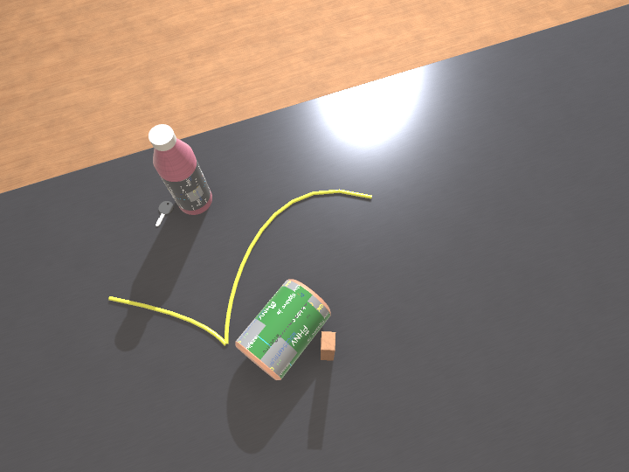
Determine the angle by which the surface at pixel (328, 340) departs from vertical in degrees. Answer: 90 deg.
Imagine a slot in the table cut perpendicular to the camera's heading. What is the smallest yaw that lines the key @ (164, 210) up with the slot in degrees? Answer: 89 deg.
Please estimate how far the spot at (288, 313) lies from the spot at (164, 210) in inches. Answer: 10.7in.
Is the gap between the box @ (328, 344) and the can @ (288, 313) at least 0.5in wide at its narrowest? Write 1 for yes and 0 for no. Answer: 0
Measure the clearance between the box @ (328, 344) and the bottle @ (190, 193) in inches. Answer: 10.4in.
